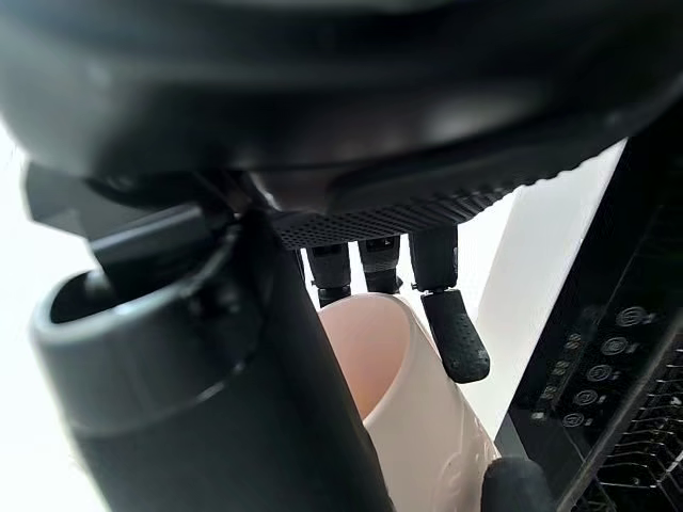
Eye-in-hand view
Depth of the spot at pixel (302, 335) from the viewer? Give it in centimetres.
7 cm.
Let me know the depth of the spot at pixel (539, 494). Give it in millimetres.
98 mm.
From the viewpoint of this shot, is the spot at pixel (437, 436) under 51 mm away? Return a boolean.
False
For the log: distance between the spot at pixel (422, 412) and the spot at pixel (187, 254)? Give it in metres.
0.08 m.
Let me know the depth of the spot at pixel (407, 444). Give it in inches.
4 in.
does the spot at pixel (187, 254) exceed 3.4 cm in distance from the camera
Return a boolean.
True
